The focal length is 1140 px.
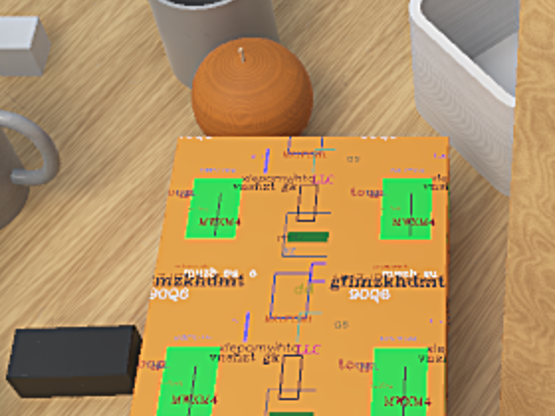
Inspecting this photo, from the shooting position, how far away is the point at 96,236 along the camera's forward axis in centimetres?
74.4

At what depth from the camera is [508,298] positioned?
52.1 cm

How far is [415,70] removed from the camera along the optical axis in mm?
732

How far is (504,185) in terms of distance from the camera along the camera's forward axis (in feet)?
2.33

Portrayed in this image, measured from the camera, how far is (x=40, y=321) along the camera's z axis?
71.4 centimetres

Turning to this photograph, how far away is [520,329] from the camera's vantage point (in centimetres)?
53.7

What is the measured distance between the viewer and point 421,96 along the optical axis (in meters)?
0.74
